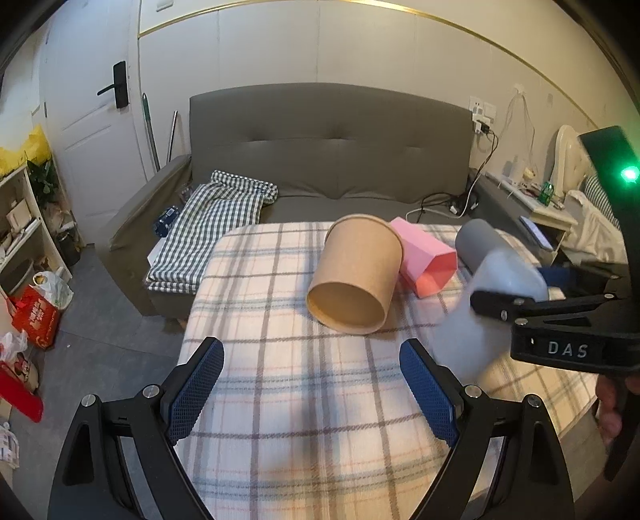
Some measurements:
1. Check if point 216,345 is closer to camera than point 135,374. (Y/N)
Y
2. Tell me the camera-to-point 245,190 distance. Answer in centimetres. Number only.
85.1
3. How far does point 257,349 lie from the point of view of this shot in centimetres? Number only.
21.7
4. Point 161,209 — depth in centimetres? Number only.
71.2
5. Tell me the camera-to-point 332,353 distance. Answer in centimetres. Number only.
21.6
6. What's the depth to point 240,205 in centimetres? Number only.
70.7
